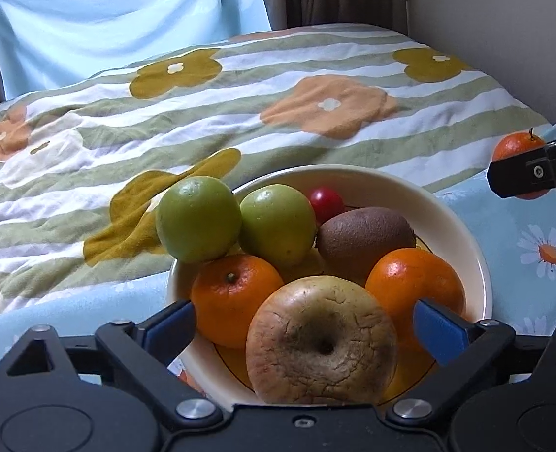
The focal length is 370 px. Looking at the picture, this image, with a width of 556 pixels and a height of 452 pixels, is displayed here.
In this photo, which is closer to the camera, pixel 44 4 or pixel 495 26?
pixel 495 26

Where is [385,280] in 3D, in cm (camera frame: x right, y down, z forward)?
(5.7, 3.0, 18.9)

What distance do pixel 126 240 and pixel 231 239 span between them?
379 millimetres

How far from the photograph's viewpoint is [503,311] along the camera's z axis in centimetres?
22.0

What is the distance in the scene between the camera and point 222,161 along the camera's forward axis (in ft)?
2.059

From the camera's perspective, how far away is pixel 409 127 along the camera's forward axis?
685mm

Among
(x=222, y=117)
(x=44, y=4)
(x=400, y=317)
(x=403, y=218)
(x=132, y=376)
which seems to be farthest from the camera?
(x=44, y=4)

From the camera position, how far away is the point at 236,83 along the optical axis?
87.3cm

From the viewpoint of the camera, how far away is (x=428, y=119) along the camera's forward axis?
27.24 inches

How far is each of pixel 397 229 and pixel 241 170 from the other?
16.09 inches

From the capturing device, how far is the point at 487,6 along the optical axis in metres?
0.835

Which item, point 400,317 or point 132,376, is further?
point 400,317

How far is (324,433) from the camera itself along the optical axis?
2.25 inches

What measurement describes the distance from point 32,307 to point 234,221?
0.674 ft

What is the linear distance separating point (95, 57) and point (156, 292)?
1.374 metres

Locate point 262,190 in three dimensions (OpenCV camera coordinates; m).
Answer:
(-0.011, -0.024, 0.245)

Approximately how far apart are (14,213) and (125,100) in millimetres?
415

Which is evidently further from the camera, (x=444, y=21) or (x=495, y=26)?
(x=444, y=21)

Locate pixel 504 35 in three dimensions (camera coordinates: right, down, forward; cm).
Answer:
(66.1, -56.9, 82.8)

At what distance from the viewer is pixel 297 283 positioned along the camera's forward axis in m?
0.170

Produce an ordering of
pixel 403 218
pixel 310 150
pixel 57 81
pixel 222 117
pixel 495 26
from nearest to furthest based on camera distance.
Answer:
pixel 403 218, pixel 310 150, pixel 222 117, pixel 495 26, pixel 57 81

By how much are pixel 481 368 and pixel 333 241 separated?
0.167 m

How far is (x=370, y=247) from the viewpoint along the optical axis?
0.751 ft
